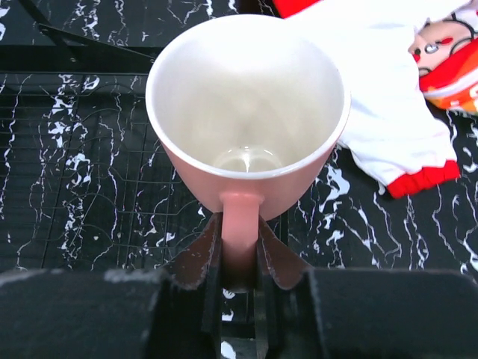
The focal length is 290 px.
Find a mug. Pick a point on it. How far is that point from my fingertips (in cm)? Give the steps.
Where the fingertips would meet: pixel (238, 221), depth ≈ 14.9 cm
Mug: pixel (248, 102), depth ≈ 16.5 cm
Forward = object depth − fingertip depth = 16.5 − 14.9 = 1.6 cm
Right of the fingertips ≈ 0.5 cm
Down from the fingertips ≈ -6.4 cm
Total distance = √(forward² + right² + down²) = √(1.6² + 0.5² + (-6.4)²) = 6.6 cm
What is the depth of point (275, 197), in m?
0.119
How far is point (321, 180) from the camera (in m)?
0.345
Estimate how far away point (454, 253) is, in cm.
31.8
